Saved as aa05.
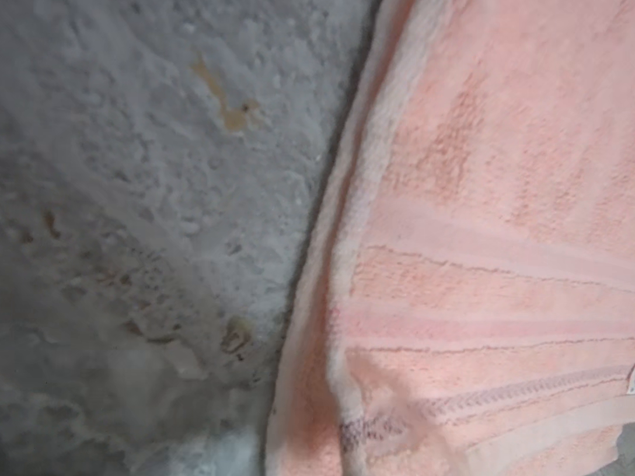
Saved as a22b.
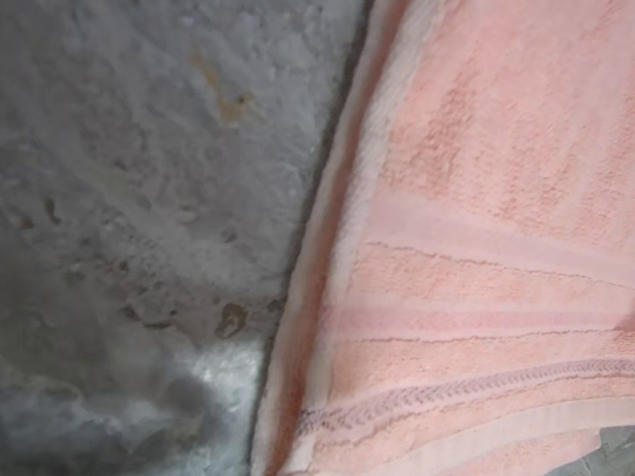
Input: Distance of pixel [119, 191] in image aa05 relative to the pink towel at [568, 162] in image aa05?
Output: 13.3 cm
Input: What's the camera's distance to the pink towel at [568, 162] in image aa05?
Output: 12.8 cm
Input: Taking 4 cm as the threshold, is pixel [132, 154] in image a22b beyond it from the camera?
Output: yes
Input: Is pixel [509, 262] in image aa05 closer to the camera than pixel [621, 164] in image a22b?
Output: yes
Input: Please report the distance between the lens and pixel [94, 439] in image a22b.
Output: 8.7 cm
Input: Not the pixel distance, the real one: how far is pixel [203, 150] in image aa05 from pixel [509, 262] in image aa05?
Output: 10.1 cm
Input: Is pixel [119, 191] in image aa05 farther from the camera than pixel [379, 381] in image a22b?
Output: no
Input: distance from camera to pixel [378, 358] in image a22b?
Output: 11.8 cm
